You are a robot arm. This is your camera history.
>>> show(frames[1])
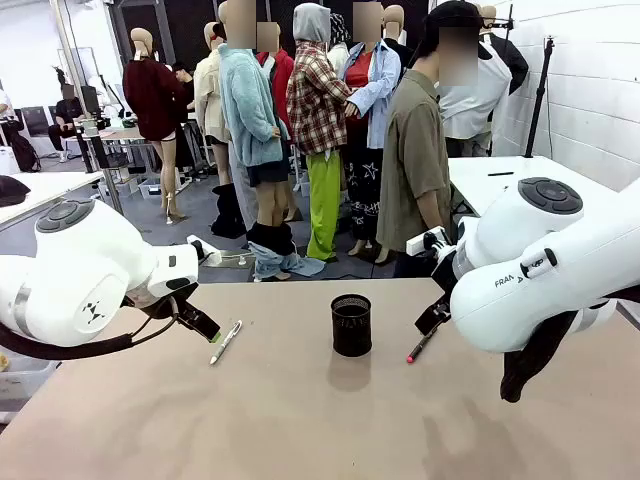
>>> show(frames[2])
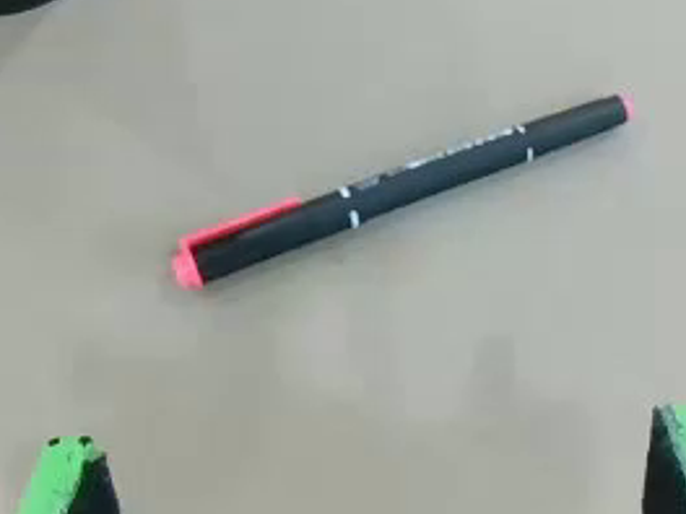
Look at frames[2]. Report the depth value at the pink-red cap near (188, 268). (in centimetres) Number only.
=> 23.7
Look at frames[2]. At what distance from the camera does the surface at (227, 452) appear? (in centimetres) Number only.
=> 24.4
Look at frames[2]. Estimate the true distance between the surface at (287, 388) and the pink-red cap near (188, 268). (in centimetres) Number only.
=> 4.1
